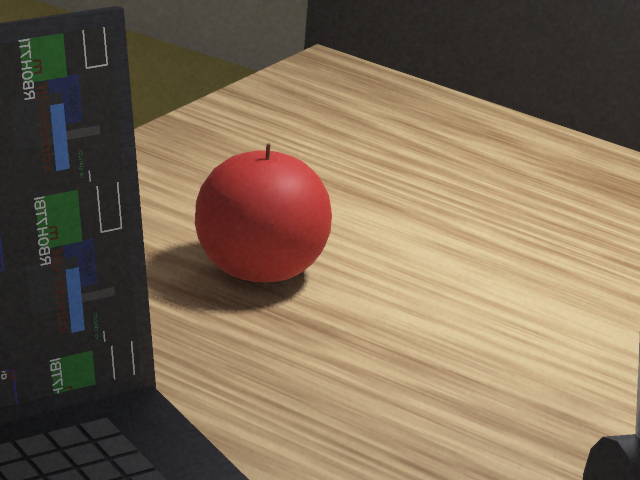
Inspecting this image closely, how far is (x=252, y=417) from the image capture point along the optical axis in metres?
1.237

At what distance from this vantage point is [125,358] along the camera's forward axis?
1223 mm

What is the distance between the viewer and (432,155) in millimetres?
1566

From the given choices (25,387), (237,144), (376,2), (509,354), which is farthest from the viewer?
(376,2)

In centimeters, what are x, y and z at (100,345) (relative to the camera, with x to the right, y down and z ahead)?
(-11.9, 5.7, 121.3)

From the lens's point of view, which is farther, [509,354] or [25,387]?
[509,354]

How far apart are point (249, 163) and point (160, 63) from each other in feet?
7.928

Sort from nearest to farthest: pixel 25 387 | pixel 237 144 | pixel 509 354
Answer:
pixel 25 387
pixel 509 354
pixel 237 144

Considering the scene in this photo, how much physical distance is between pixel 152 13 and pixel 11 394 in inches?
105.53

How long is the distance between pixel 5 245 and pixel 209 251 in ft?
0.685

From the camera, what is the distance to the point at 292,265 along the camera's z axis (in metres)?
1.350

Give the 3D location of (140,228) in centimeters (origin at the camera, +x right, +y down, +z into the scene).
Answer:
(-9.8, -0.6, 121.4)

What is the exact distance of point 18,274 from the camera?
117.9 centimetres

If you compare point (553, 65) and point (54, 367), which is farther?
point (553, 65)

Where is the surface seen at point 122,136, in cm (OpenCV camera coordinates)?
(-10.6, -5.6, 119.8)

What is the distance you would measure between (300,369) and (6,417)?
18.5 centimetres

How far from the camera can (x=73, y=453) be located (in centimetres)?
116.7

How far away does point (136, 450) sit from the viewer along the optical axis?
1.175 m

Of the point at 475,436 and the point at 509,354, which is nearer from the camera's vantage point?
the point at 475,436

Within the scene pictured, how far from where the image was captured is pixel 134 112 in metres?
3.557

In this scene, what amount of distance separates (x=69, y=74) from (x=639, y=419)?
42.8 centimetres

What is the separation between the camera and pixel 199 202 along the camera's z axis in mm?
1359

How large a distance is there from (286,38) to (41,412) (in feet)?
8.288
